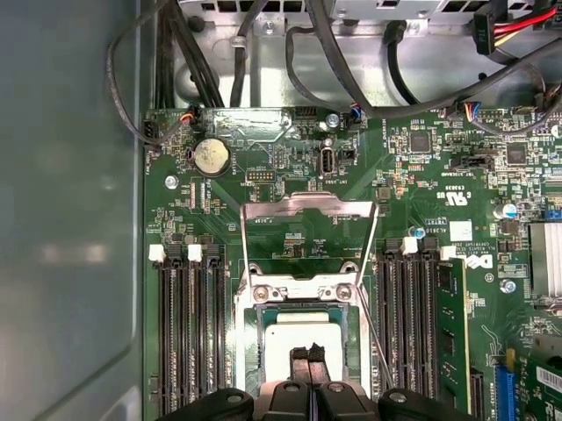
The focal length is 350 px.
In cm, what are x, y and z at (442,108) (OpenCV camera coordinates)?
(9.6, -6.4, 20.4)

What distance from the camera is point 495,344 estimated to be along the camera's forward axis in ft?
0.656

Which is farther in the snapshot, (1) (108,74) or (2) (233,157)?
(2) (233,157)

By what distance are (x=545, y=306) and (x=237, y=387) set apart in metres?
0.185

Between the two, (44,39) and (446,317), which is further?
(446,317)

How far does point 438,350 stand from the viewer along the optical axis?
7.58 inches

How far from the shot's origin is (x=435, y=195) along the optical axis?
0.204 meters

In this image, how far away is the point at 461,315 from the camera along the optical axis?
17.0cm

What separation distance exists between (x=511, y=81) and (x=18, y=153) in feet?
0.876

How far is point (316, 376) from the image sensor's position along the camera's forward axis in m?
0.124

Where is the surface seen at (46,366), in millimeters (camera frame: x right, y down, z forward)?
(-80, 52, 118)

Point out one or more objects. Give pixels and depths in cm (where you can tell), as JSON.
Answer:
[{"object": "cpu cover", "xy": [307, 208]}, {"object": "green motherboard", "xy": [264, 175], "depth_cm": 20.3}]

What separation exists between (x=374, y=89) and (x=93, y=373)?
21.7 centimetres

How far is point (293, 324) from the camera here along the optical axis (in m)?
0.190

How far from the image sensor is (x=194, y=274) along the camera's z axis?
0.640 ft

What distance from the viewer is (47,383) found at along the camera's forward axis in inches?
4.64

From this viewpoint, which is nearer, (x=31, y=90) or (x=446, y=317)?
(x=31, y=90)

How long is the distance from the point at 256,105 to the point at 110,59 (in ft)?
0.288
